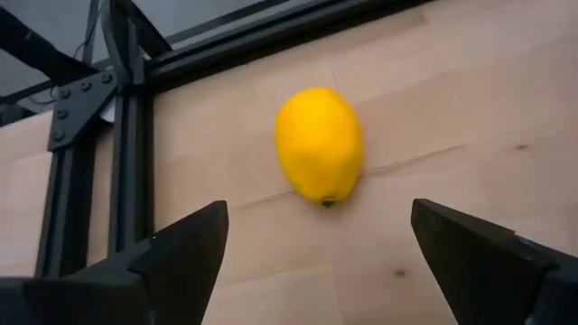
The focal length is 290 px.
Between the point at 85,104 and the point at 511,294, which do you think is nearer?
the point at 511,294

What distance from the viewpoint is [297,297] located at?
0.168 metres

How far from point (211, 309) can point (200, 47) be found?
19.3cm

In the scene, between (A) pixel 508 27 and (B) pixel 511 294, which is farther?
(A) pixel 508 27

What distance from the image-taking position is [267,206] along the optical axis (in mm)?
192

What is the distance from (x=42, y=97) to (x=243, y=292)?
2.096 metres

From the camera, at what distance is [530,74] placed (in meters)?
0.180

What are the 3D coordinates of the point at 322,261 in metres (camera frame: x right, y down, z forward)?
(0.018, 0.056, 0.171)

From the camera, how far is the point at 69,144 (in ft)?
0.737

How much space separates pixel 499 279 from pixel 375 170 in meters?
0.119

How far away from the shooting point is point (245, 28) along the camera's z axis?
231mm

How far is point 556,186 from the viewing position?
0.156 metres

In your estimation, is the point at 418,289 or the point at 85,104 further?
the point at 85,104

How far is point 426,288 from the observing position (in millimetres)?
154

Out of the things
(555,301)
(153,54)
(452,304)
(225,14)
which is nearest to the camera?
(555,301)

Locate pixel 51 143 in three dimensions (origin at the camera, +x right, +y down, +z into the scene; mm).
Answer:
(-189, -17, 227)

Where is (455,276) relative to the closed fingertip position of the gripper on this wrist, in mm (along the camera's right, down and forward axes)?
(36, 12, -28)

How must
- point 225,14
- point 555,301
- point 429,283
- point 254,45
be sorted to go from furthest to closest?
point 225,14 → point 254,45 → point 429,283 → point 555,301

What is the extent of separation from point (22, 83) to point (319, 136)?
7.703 ft

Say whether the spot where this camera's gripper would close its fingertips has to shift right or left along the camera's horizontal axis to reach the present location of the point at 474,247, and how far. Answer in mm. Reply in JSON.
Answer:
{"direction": "right", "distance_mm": 36}

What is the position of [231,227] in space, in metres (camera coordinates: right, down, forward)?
(-0.039, 0.041, 0.192)

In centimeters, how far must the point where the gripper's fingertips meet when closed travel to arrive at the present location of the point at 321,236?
7.1

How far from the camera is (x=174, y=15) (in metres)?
1.652

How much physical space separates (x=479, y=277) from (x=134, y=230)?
19.1 centimetres

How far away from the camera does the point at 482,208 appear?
16.1cm

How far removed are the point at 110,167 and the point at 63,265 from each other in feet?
0.246

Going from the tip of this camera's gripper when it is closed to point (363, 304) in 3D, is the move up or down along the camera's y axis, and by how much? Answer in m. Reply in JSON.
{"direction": "down", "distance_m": 0.057}
